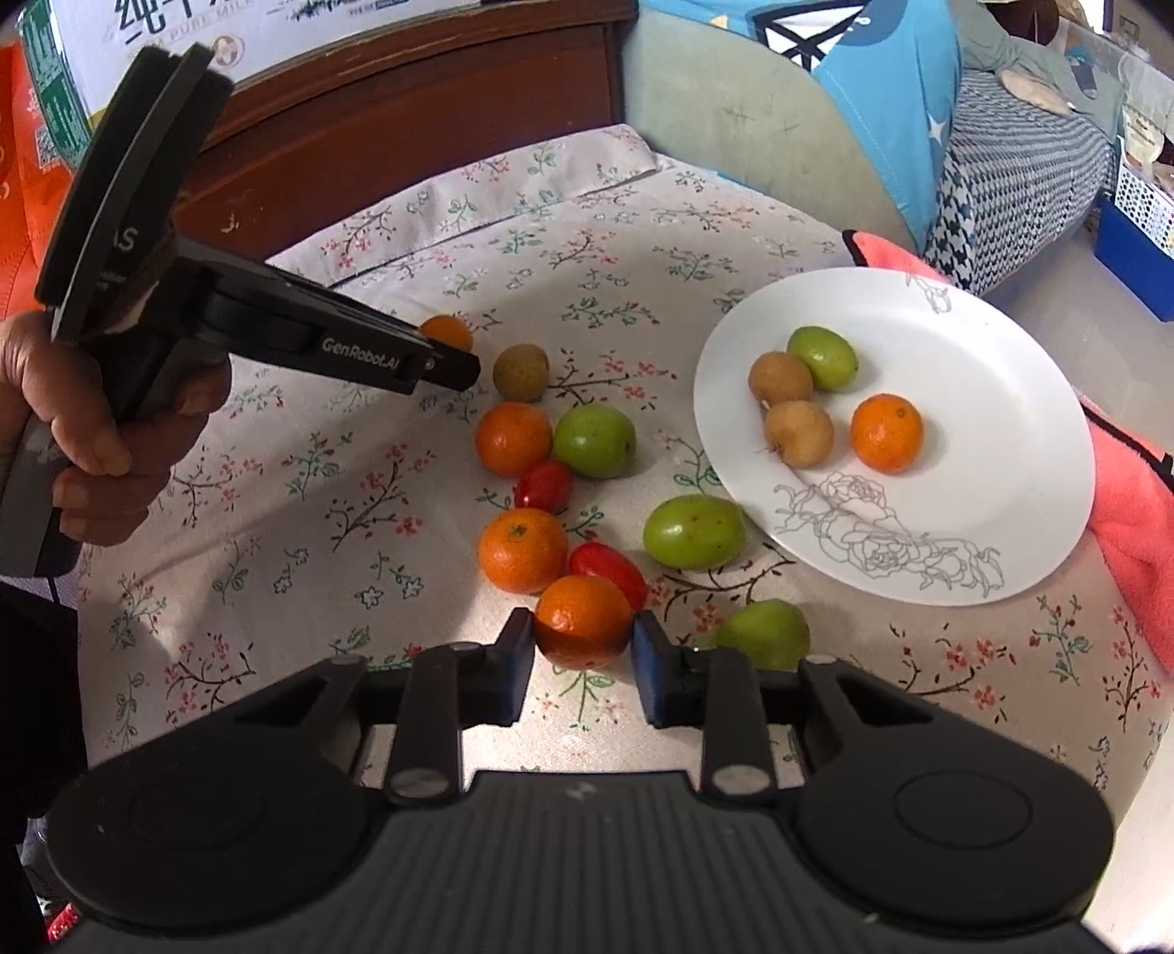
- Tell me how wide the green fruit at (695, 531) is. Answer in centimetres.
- 3.6 centimetres
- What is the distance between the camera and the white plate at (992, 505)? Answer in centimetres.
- 18.4 centimetres
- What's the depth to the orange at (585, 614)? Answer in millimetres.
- 129 millimetres
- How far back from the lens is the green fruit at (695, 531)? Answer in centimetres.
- 18.4 centimetres
